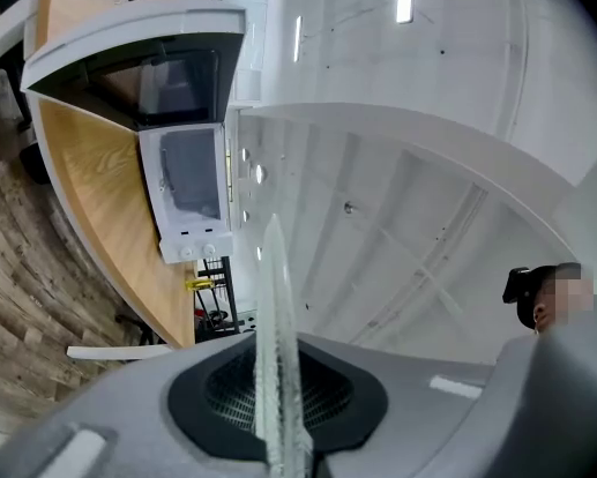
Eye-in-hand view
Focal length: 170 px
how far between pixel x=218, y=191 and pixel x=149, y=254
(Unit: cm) 27.4 centimeters
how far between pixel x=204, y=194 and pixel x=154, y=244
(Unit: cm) 22.0 centimeters
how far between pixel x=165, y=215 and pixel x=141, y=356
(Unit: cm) 68.9 centimeters
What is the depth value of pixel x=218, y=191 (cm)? 46.6 centimeters
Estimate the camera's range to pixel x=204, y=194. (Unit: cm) 46.8 centimeters
